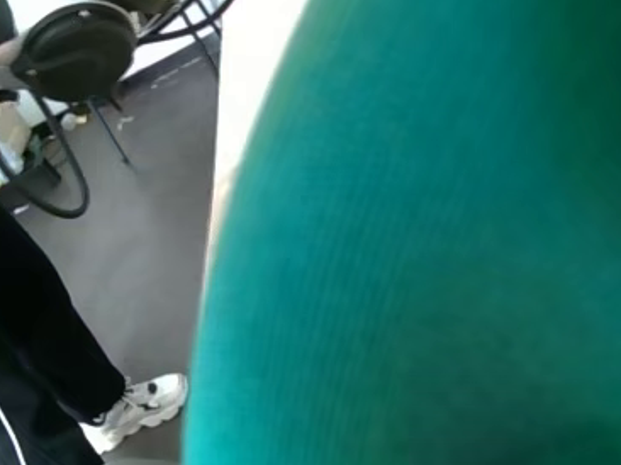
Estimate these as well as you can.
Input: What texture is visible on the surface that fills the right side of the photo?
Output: The surface shows fine, closely spaced parallel lines, giving it a ribbed appearance.
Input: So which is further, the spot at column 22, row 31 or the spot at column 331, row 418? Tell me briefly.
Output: The spot at column 22, row 31 sits farther back.
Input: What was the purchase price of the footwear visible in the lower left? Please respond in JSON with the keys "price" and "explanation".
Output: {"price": null, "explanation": "The purchase price cannot be determined from the photo."}
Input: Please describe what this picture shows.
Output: The picture shows a large, blurred teal surface close to the camera on the right, with a grey floor, a person's dark-clothed leg and white shoe, and some dark furniture or equipment on the left.
